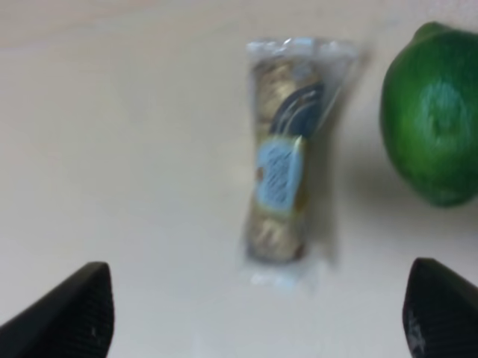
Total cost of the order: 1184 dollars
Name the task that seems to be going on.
Picking up an item from a table.
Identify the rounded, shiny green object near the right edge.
It looks like a green bell pepper.
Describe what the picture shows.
A narrow, clear-wrapped item with a brown filling and a blue label lies on a pale surface beside a shiny green object, with dark gripper fingertips at the lower corners.
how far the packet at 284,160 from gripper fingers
approx. 9.6 cm
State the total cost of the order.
The total cost of the order is 1184 dollars.
